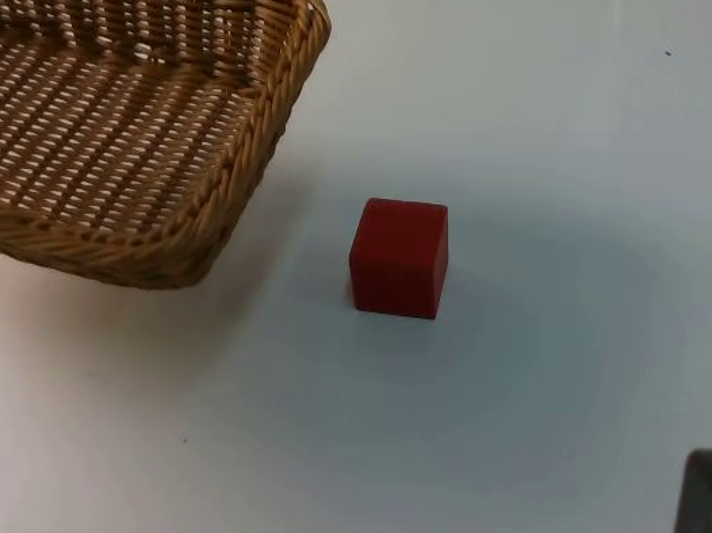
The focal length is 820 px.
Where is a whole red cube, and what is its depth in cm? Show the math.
Pixel: (401, 257)
Edges: (392, 313), (405, 202)
Size in pixels = √((405 - 392)² + (313 - 202)²) = 112 px
Physical size ≈ 6.7 cm
Distance = focal length · physical size / size in pixels = 820 · 6.7 / 112 = 49.1 cm
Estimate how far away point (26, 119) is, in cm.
51.9
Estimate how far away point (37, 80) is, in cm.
54.3
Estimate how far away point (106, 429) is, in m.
0.451
